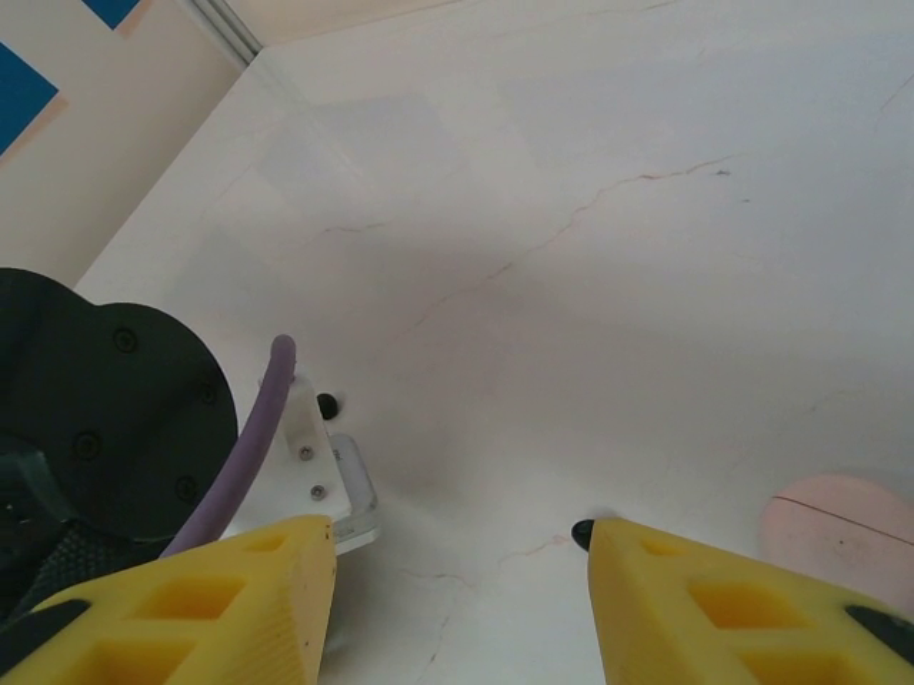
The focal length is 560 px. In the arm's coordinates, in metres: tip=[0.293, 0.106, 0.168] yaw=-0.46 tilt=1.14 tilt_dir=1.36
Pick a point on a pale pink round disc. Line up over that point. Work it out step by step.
Pale pink round disc: pixel (846, 525)
Where the gripper would land: (653, 647)
Gap right in the picture ≈ 0.071 m
Gap up in the picture ≈ 0.030 m
Picture right, in the arm's axes = (cos(yaw), sin(yaw)) = (cos(-0.46), sin(-0.46)) = (0.896, -0.444)
Picture up, in the arm's axes = (-sin(yaw), cos(yaw)) = (0.444, 0.896)
Move = gap right · picture right + gap up · picture up = 0.071 · (0.896, -0.444) + 0.030 · (0.444, 0.896) = (0.077, -0.005) m
Goal = tip + move = (0.293, 0.106) + (0.077, -0.005) = (0.370, 0.101) m
Length of the move = √(0.077² + (-0.005)²) = 0.077 m
Lined up before the move (within 0.02 m)? 0.077 ≥ 0.02, so no
